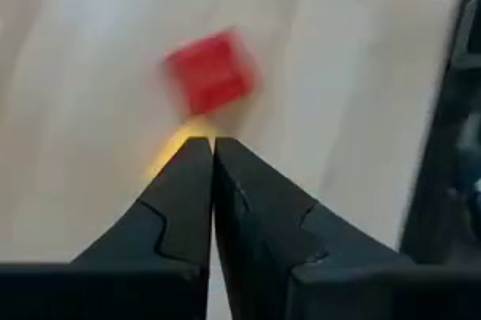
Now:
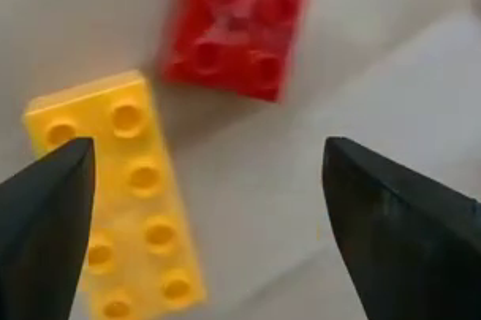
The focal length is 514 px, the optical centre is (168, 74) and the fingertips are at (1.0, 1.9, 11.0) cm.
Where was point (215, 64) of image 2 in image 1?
[213, 95]
